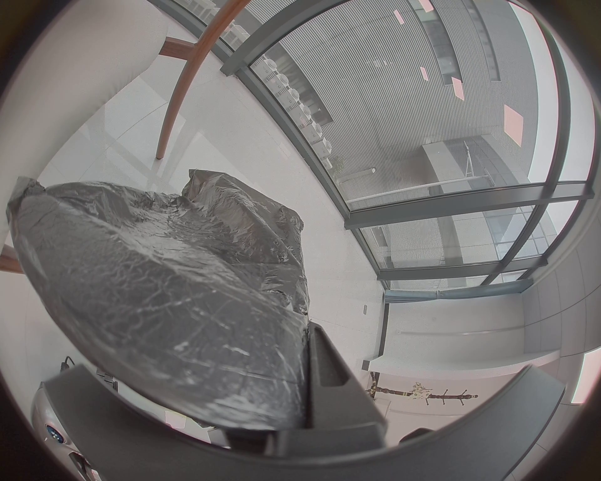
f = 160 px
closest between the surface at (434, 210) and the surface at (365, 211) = the surface at (434, 210)
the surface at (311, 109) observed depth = 76.9 cm
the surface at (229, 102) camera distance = 53.4 cm
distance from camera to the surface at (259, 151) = 66.9 cm
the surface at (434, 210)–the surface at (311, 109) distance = 115.9 cm
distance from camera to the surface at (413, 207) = 116.6 cm
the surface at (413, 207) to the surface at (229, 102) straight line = 143.2 cm
